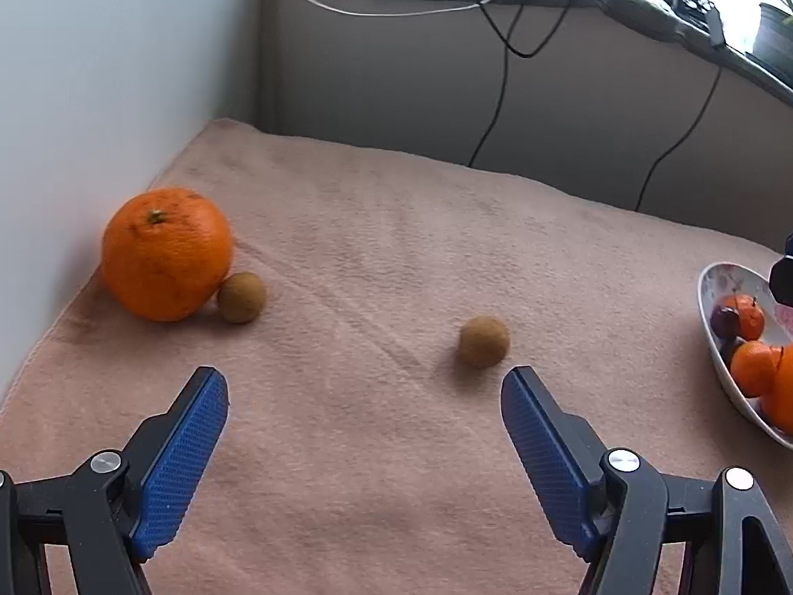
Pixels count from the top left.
1. For a narrow frame that holds only half the photo, right or left, which half should go in so the small brown fruit near (241, 296) is excluded?
right
2. Which would take more wrapping paper to cover completely, the small brown fruit near (241, 296) or the large orange near (166, 252)?
the large orange
3. To put the dark plum at the image centre by sliding the object itself, should it move right or left?
left
4. If the wrist rolled 180 degrees so the camera is upside down, would the dark plum show up to the right or left of the small brown fruit near (241, 296)?
left
5. To slide the large orange near (166, 252) to the nearest side edge of the photo, which way should it move, right or left?
left
